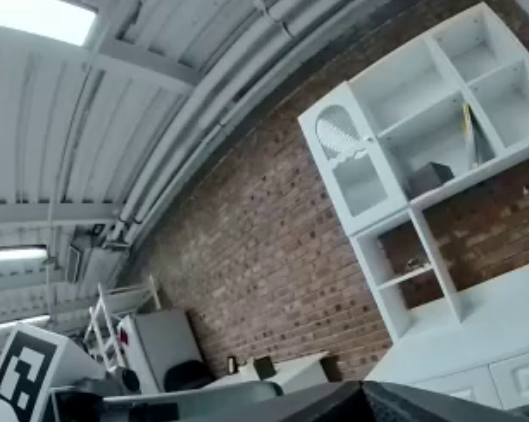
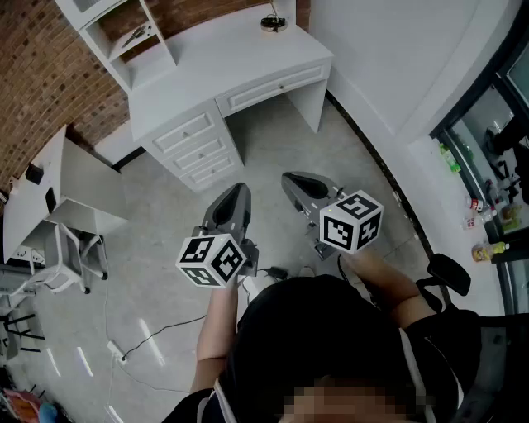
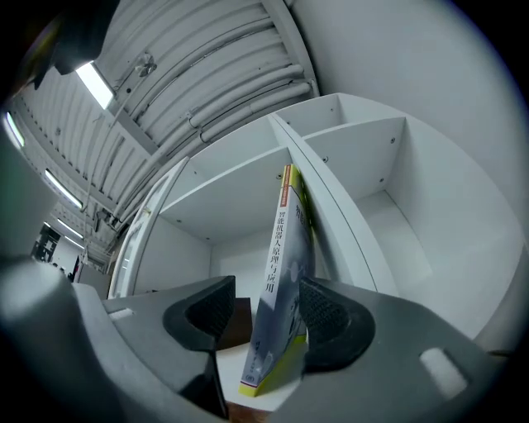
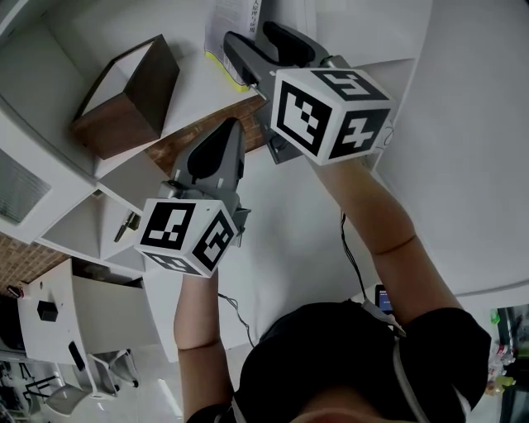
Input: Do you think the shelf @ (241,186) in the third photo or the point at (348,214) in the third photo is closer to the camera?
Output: Looking at the shelf @ (241,186) in the third photo and the point at (348,214) in the third photo, what sits nearer the lens is the point at (348,214) in the third photo.
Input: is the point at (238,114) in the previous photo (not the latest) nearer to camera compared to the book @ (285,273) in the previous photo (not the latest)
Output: No
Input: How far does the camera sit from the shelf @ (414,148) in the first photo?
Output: The distance from the camera to the shelf @ (414,148) in the first photo is 3.6 feet.
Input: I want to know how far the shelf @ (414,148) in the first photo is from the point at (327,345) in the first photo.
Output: The vector from the shelf @ (414,148) in the first photo to the point at (327,345) in the first photo has a length of 4.1 feet.
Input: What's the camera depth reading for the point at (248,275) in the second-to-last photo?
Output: From the lens, the point at (248,275) in the second-to-last photo is about 1.2 feet away.
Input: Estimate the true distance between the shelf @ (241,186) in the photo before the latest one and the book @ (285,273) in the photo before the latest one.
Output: Going straight from the shelf @ (241,186) in the photo before the latest one to the book @ (285,273) in the photo before the latest one covers 0.7 feet.
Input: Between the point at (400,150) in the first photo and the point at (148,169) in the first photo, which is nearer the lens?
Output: Between the point at (148,169) in the first photo and the point at (400,150) in the first photo, the lens is nearest to the point at (400,150) in the first photo.
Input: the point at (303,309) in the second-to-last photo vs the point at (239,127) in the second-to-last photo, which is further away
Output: Of the point at (303,309) in the second-to-last photo and the point at (239,127) in the second-to-last photo, the one sitting further away is the point at (239,127) in the second-to-last photo.
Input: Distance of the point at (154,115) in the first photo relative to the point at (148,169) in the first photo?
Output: The point at (148,169) in the first photo and the point at (154,115) in the first photo sit about 1.5 feet from each other.
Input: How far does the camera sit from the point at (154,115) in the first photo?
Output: The range from the camera to the point at (154,115) in the first photo is 7.6 feet.
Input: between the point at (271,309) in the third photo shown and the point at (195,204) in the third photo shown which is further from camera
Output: Of the pair the point at (271,309) in the third photo shown and the point at (195,204) in the third photo shown, the one farther out is the point at (195,204) in the third photo shown.
